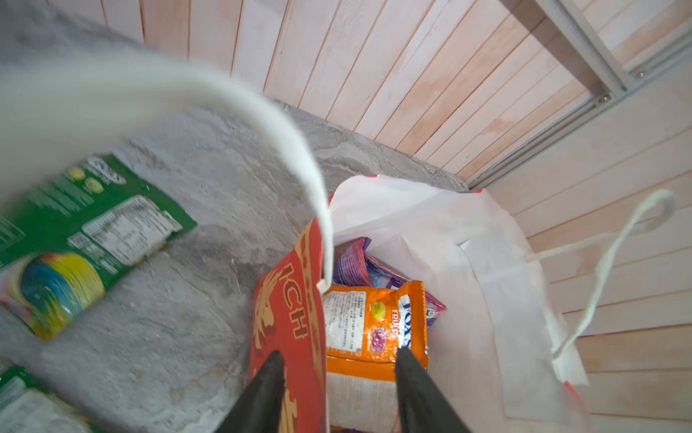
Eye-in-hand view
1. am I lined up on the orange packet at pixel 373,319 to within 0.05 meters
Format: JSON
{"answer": false}
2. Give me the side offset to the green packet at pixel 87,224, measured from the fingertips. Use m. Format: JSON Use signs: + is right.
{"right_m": -0.265}
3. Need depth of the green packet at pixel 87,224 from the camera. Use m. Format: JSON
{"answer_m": 0.258}
